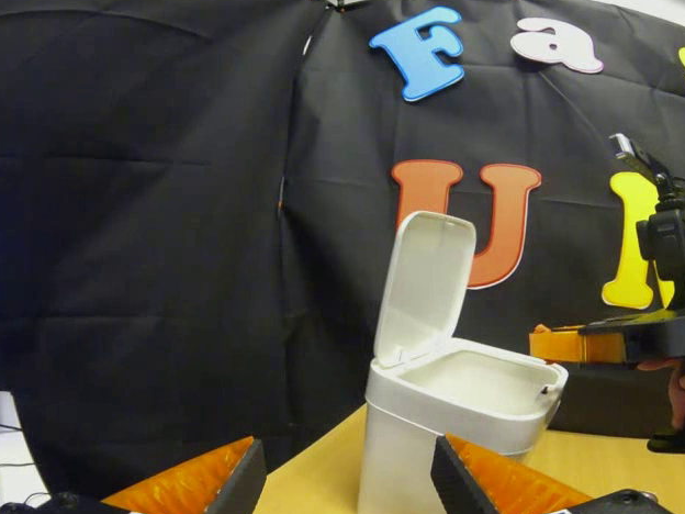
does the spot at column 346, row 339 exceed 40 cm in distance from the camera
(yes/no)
Yes.
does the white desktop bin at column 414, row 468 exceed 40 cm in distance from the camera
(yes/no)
No.
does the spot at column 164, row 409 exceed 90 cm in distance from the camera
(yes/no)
No.
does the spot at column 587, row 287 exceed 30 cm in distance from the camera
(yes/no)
Yes.
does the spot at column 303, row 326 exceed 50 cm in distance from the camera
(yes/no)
Yes.
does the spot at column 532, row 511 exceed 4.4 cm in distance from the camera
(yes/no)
Yes.
